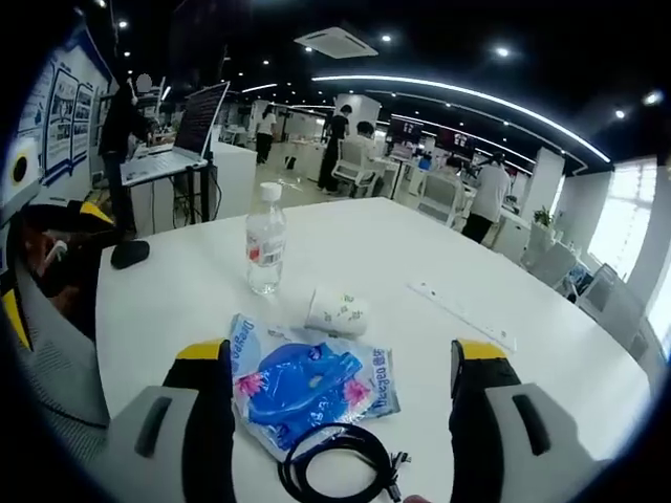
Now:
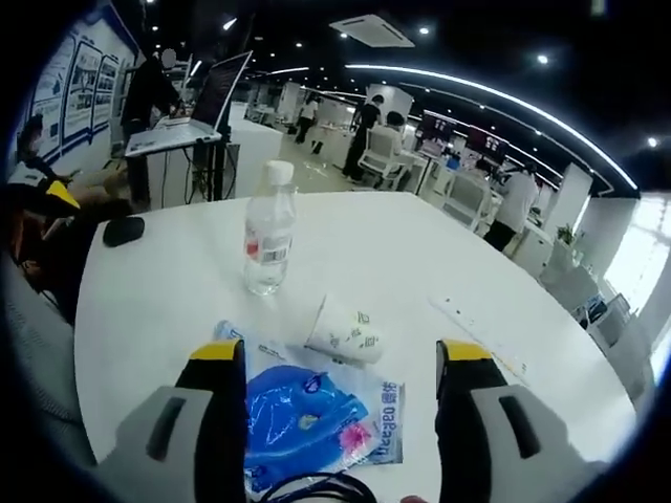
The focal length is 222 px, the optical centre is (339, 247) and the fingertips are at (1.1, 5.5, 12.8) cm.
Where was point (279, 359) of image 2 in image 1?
[285, 340]
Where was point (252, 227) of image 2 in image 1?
[253, 236]
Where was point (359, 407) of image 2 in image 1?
[354, 361]
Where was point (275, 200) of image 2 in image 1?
[269, 213]
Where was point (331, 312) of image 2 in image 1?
[323, 298]
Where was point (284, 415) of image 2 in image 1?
[296, 378]
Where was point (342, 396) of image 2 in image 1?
[339, 356]
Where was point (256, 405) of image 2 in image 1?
[271, 375]
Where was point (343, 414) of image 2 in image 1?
[342, 368]
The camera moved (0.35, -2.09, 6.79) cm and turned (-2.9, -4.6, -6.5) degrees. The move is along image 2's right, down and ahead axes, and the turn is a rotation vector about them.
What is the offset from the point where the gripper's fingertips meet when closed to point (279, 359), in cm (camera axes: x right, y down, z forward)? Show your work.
In image 1: (285, 340)
Lens distortion: too large to triangulate
Depth ≈ 21.1 cm
Right of the camera ≈ -6.5 cm
Down from the camera ≈ 12.1 cm
From the fingertips = (right, down, depth) - fingertips = (-6.5, 12.1, 21.1) - (1.1, 5.5, 12.8) = (-7.6, 6.6, 8.3) cm
Between the fingers? no
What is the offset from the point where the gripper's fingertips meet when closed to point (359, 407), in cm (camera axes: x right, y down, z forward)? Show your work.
In image 1: (354, 361)
Lens distortion: too large to triangulate
Depth ≈ 14.8 cm
Right of the camera ≈ 1.6 cm
Down from the camera ≈ 13.2 cm
From the fingertips = (right, down, depth) - fingertips = (1.6, 13.2, 14.8) - (1.1, 5.5, 12.8) = (0.5, 7.7, 2.0) cm
Between the fingers? no
